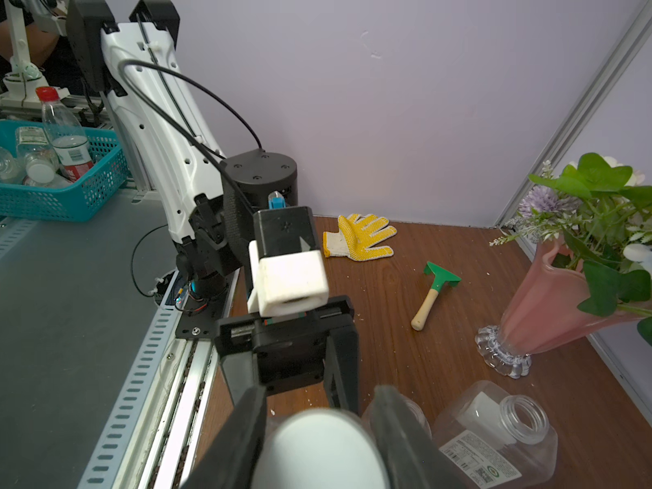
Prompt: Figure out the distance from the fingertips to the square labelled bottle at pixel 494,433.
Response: About 309 mm.

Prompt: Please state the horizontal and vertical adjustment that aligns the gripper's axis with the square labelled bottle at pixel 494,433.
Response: Right by 196 mm / down by 208 mm.

